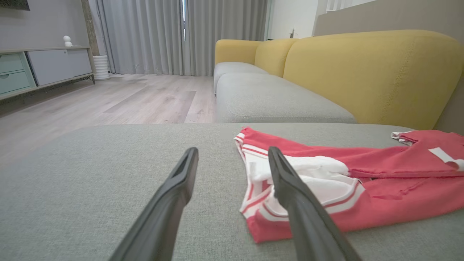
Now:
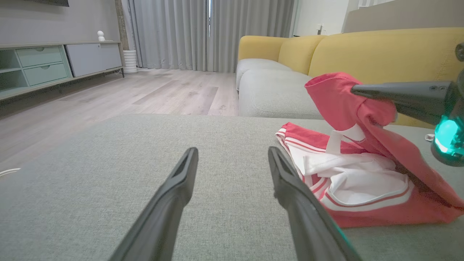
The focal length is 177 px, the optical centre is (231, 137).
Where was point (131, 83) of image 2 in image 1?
[102, 90]
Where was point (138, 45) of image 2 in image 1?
[109, 49]
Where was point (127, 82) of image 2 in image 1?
[98, 89]
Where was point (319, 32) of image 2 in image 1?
[291, 35]
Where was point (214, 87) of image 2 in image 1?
[191, 91]
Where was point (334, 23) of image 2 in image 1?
[305, 26]
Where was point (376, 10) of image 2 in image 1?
[342, 14]
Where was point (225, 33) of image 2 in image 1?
[201, 37]
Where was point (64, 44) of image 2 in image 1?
[25, 51]
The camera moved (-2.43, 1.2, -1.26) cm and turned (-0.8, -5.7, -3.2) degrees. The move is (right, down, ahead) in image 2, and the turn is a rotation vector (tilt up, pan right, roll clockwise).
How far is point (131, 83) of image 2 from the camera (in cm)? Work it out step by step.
Same point in image 1: (102, 90)
Lens distortion: small
Without the rotation = (102, 90) rotated by (0.8, 5.7, 3.2) degrees = (129, 84)
Disparity in x = 129 − 131 = -2 px, too small to triangulate
Estimated depth ≈ 229.9 cm
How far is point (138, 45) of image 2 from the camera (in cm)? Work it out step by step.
Same point in image 1: (109, 49)
Lens distortion: small
Without the rotation = (109, 49) rotated by (0.8, 5.7, 3.2) degrees = (137, 45)
Disparity in x = 137 − 138 = -1 px, too small to triangulate
Estimated depth ≈ 340.5 cm
